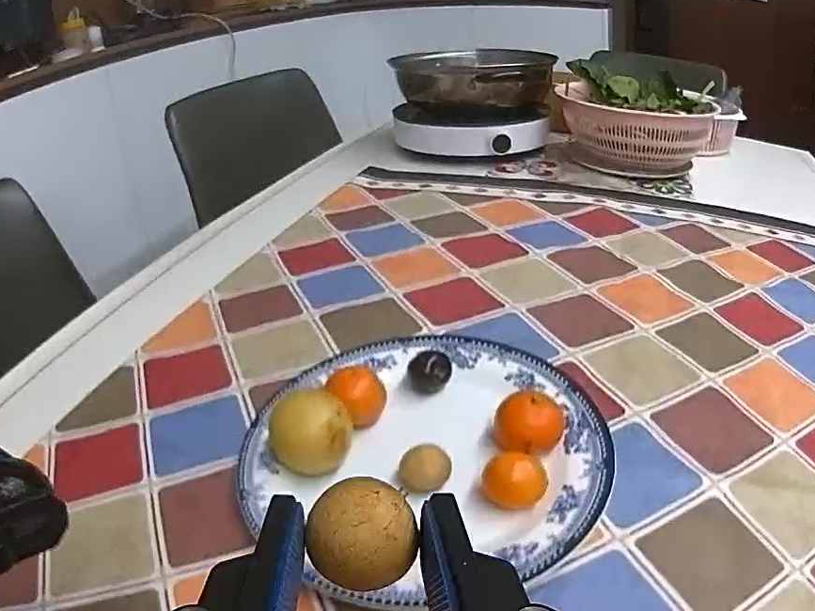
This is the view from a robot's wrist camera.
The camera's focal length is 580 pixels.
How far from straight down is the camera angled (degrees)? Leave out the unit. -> 60
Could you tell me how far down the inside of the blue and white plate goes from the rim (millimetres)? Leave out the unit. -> 12
